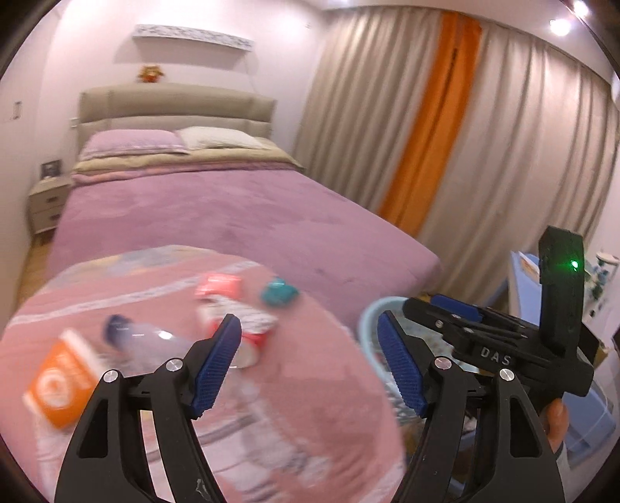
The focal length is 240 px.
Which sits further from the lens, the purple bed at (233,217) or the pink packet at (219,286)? The more distant is the purple bed.
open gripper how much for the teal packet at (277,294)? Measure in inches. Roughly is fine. Around 2 in across.
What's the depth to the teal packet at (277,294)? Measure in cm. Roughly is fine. Roughly 35 cm.
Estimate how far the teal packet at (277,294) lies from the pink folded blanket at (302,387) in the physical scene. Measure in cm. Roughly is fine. Around 14 cm.
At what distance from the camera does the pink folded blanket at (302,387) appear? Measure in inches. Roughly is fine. 10 in from the camera.
